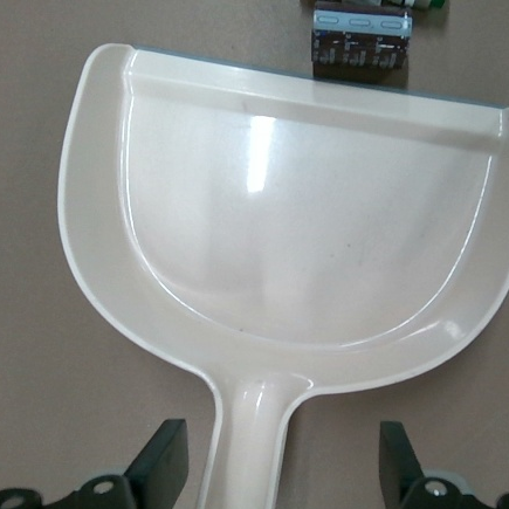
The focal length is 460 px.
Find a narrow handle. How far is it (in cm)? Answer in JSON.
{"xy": [247, 467], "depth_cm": 17.7}
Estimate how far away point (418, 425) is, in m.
0.25
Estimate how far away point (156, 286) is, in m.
0.24
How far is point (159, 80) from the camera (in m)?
0.25
